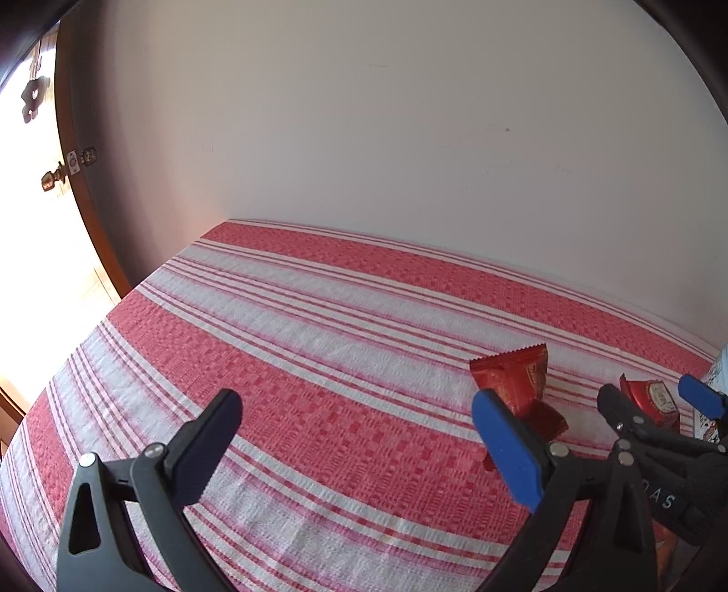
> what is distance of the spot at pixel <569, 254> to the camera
0.214 metres
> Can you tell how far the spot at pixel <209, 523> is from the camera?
0.098 metres
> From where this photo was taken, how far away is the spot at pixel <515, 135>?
0.173 metres
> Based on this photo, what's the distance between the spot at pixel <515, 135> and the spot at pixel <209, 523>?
0.339 metres
